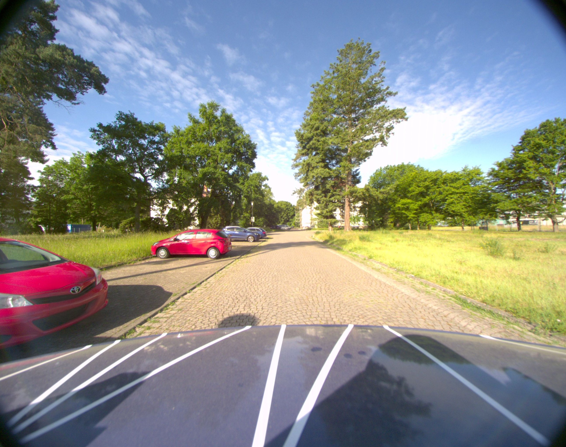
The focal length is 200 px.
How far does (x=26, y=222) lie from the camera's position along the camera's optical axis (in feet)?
109

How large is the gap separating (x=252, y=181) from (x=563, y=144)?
1520 inches

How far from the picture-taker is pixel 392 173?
48612 millimetres

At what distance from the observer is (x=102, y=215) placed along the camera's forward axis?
44812mm

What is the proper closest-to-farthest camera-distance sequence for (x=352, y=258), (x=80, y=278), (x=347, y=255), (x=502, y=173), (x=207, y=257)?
(x=80, y=278), (x=207, y=257), (x=352, y=258), (x=347, y=255), (x=502, y=173)

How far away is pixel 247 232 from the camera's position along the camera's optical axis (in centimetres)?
2006

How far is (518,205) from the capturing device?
23.5 m

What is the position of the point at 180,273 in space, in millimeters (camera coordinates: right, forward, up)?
(-3893, 7427, -1794)

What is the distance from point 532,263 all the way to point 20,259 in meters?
15.1

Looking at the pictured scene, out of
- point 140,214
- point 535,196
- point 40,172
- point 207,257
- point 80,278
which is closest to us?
point 80,278

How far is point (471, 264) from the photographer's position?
754 centimetres

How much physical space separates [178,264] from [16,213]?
46244 millimetres

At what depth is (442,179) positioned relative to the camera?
103ft

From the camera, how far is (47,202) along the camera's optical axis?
36.1 meters

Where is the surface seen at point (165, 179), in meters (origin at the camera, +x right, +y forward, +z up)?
(-20.82, 34.93, 8.03)

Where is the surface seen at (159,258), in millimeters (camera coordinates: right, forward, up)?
(-6069, 9721, -1620)

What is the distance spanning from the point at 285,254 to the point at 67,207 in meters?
51.3

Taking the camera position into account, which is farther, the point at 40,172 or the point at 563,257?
the point at 40,172

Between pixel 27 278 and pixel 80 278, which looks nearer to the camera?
pixel 27 278

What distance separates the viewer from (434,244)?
45.1ft

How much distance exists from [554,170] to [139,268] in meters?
37.3

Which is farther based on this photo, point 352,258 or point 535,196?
point 535,196

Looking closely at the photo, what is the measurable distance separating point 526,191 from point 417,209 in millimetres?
16167
